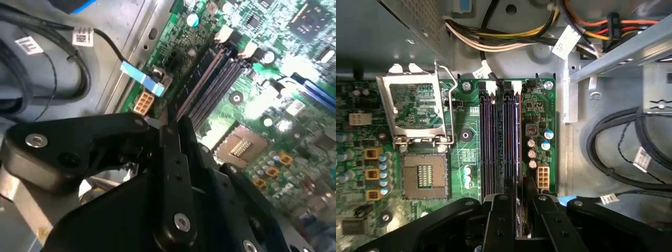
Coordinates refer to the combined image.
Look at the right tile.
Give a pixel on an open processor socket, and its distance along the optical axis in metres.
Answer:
(425,176), 0.185 metres

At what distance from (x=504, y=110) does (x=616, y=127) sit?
0.113m

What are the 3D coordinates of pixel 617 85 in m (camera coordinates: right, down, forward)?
(0.108, -0.041, 0.196)

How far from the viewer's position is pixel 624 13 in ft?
0.523

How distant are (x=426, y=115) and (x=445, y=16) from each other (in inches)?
3.24

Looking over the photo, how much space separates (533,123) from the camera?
178 millimetres

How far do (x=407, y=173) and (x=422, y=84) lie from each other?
8.0 centimetres

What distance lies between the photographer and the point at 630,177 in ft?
0.654

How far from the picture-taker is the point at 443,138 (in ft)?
0.589

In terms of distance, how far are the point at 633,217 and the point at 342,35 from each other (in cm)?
26.8

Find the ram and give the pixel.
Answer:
(520, 210)

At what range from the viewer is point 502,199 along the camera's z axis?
117 mm

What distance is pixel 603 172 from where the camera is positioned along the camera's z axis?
193 millimetres

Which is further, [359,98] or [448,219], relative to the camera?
[359,98]

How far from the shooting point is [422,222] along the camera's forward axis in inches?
3.49

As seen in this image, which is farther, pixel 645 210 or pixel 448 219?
pixel 645 210

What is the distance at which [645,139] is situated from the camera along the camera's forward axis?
0.170 metres

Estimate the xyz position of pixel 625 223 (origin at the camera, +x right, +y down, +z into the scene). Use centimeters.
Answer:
(5.1, 4.0, 8.7)

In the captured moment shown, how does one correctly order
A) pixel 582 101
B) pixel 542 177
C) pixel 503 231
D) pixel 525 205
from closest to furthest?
pixel 503 231 → pixel 525 205 → pixel 542 177 → pixel 582 101
